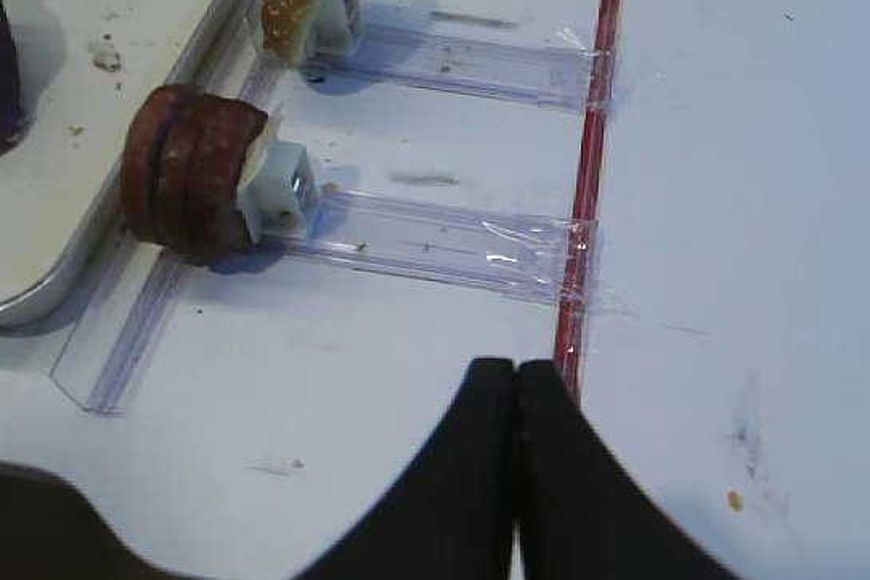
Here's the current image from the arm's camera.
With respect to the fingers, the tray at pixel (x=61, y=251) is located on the left.
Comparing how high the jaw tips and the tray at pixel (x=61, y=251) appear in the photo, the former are lower.
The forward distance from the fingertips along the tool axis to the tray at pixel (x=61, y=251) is 0.171 m.
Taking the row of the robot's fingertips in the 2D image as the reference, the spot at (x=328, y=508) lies below it.
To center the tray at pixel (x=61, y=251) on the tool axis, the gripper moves 0.169 m to the left and 0.052 m down.
